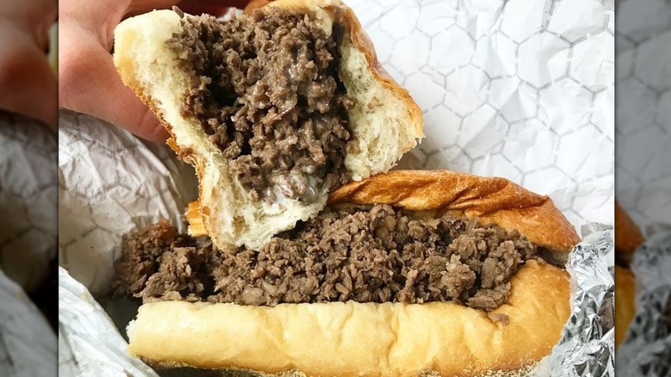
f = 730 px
Please estimate how far the ground beef meat @ (332, 263) lies from the spot at pixel (263, 199).
Answer: 36 mm
Please estimate how far the spot at pixel (132, 136) lies from the spot at pixel (594, 62).
Answer: 177 mm
Find the distance between the spot at pixel (132, 136) and the camera.
Answer: 294 mm
Depth reading at the ground beef meat @ (332, 263)?
Answer: 251 mm
Is the spot at pixel (197, 119) less than 100 mm out from the lens? (yes/no)
Answer: No
Compute the depth of the spot at pixel (263, 199) in camera coordinates.
Answer: 266 mm
What's the range from the camera to the spot at pixel (594, 62)?
Answer: 253 mm
